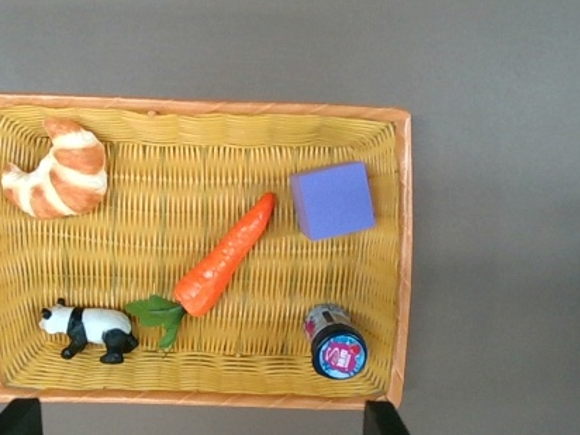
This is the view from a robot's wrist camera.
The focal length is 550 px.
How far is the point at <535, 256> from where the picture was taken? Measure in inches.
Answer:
23.5 in
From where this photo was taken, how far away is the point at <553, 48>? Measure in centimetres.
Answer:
57.4 cm
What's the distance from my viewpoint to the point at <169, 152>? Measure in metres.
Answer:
0.535 m
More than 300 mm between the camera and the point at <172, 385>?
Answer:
Yep
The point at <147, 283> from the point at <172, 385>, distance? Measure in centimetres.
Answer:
10.5 cm
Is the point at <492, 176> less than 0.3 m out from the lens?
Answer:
Nope
